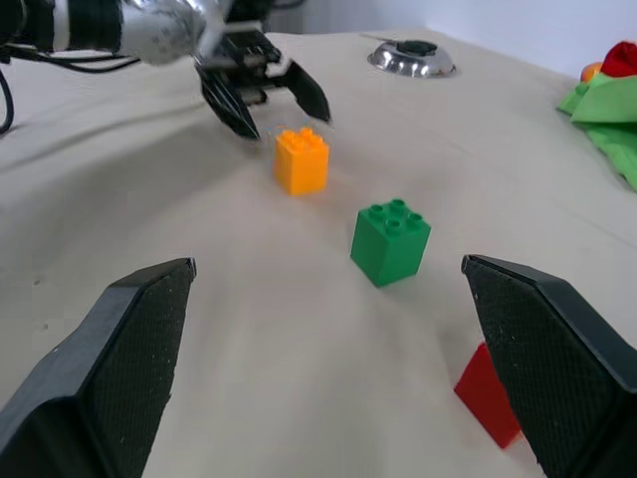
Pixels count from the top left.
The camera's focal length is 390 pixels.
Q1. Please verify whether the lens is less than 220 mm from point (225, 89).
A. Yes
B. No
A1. B

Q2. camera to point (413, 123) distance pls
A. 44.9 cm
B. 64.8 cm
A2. A

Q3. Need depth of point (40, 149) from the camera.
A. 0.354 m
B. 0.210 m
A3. A

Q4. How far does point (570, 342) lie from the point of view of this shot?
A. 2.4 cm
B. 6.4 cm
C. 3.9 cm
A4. B

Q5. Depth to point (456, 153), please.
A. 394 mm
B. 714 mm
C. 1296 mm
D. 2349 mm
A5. A

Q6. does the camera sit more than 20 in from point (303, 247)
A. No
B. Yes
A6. A

